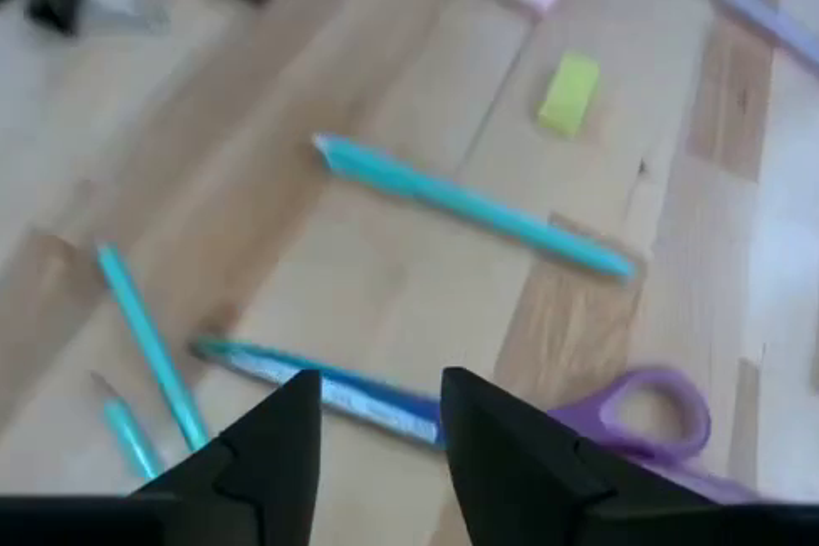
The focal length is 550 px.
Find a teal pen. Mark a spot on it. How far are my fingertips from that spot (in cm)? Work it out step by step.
Where the fingertips would meet: pixel (386, 396), depth ≈ 11.0 cm
Teal pen: pixel (356, 162), depth ≈ 22.1 cm
Ahead = object depth − fingertip depth = 22.1 − 11.0 = 11.1 cm
Right of the fingertips ≈ -0.2 cm
Down from the fingertips ≈ -7.5 cm
Total distance = √(ahead² + right² + down²) = √(11.1² + (-0.2)² + (-7.5)²) = 13.4 cm
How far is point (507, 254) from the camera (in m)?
0.22
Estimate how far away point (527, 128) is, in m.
0.25
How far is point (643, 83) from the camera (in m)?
0.28
